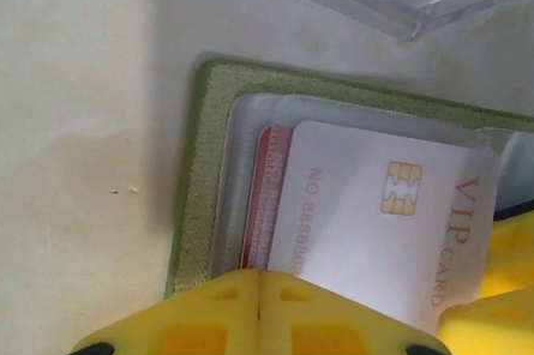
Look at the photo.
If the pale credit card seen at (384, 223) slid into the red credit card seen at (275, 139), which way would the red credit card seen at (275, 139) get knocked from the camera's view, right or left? Left
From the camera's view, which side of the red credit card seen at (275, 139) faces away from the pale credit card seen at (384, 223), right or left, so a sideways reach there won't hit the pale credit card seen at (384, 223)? Left
